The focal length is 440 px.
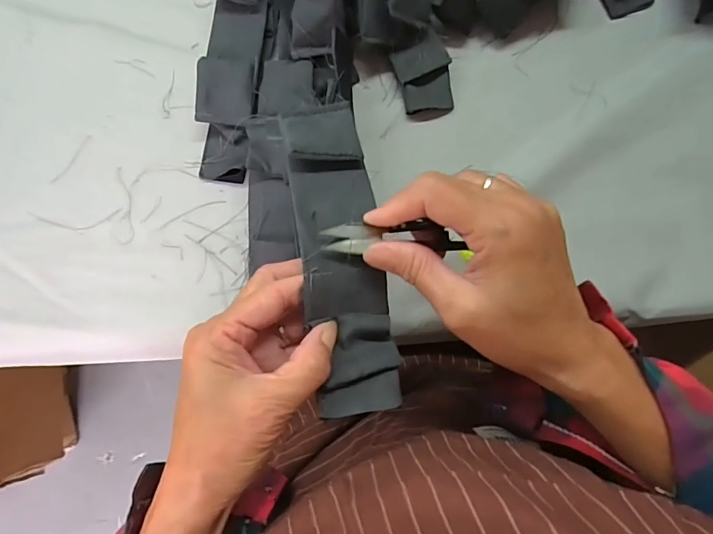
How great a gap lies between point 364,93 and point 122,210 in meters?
0.227

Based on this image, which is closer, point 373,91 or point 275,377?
point 275,377

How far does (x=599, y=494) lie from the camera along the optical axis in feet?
0.631

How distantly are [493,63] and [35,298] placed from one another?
0.433 meters

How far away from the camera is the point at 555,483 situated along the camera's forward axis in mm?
202

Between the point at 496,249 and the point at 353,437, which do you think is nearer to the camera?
the point at 496,249

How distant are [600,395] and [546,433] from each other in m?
0.088

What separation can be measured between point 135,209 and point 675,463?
0.403 metres

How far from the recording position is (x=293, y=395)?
0.684 ft

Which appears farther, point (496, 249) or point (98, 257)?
point (98, 257)

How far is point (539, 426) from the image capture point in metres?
0.293

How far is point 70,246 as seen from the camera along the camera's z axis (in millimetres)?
365

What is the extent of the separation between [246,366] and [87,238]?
24.1 centimetres

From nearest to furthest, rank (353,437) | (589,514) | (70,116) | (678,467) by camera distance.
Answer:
(589,514)
(678,467)
(353,437)
(70,116)

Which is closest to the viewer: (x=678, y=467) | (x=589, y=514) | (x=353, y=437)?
(x=589, y=514)

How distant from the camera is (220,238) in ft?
1.217

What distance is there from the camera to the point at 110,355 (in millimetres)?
365

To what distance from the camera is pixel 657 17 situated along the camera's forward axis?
1.287 ft

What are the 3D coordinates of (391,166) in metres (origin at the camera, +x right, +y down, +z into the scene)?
(0.030, -0.087, 0.383)

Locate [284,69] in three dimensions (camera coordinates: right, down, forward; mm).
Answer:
(-60, -165, 369)

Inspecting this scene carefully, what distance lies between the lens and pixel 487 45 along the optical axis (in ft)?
1.287

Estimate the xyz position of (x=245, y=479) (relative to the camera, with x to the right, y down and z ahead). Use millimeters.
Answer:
(-50, 97, 202)

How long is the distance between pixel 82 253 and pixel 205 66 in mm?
185
